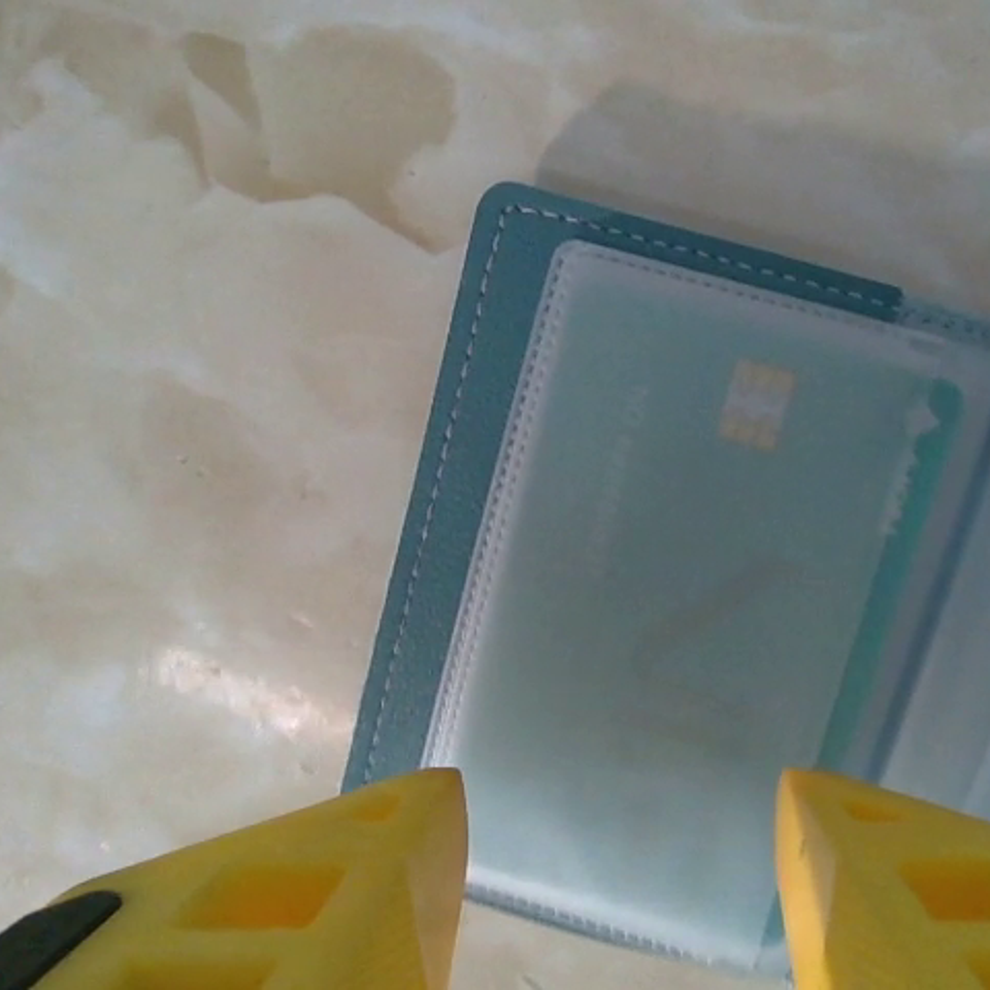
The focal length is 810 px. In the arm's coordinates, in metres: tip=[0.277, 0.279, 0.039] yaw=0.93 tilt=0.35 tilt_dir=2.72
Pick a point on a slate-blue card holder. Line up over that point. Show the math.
Slate-blue card holder: pixel (436, 537)
Where the gripper would land: (633, 736)
Gap right in the picture ≈ -0.027 m
Gap up in the picture ≈ 0.028 m
Picture right, in the arm's axes = (cos(yaw), sin(yaw)) = (cos(0.93), sin(0.93)) = (0.598, 0.802)
Picture up, in the arm's axes = (-sin(yaw), cos(yaw)) = (-0.802, 0.598)
Move = gap right * picture right + gap up * picture up = -0.027 * (0.598, 0.802) + 0.028 * (-0.802, 0.598) = (-0.039, -0.005) m
Goal = tip + move = (0.277, 0.279) + (-0.039, -0.005) = (0.238, 0.274) m
Length of the move = sqrt((-0.039)^2 + (-0.005)^2) = 0.039 m
Lined up before moving (within 0.02 m)? 0.039 >= 0.02, so no
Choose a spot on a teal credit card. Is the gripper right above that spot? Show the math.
Teal credit card: pixel (724, 599)
Where the gripper would land: (633, 736)
Gap right in the picture ≈ 0.013 m
Gap up in the picture ≈ 0.020 m
Picture right, in the arm's axes = (cos(yaw), sin(yaw)) = (cos(0.93), sin(0.93)) = (0.598, 0.802)
Picture up, in the arm's axes = (-sin(yaw), cos(yaw)) = (-0.802, 0.598)
Move = gap right * picture right + gap up * picture up = 0.013 * (0.598, 0.802) + 0.020 * (-0.802, 0.598) = (-0.008, 0.022) m
Goal = tip + move = (0.277, 0.279) + (-0.008, 0.022) = (0.269, 0.301) m
Length of the move = sqrt((-0.008)^2 + 0.022^2) = 0.023 m
Lined up (within 0.02 m)? 0.023 >= 0.02, so no
